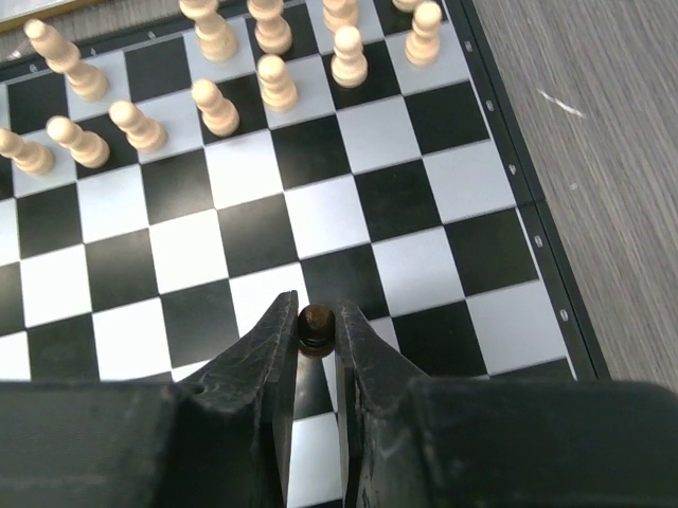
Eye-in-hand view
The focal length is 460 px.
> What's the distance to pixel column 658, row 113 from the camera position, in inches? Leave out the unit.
8.7
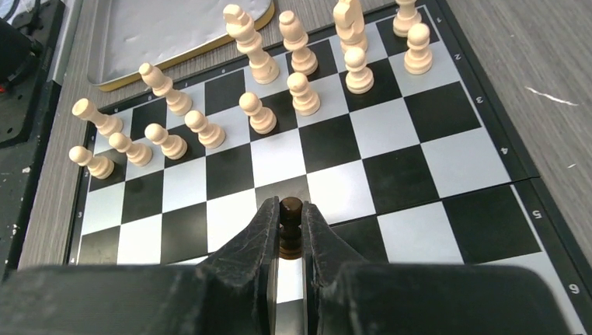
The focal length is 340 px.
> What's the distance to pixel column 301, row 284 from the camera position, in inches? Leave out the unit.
6.5
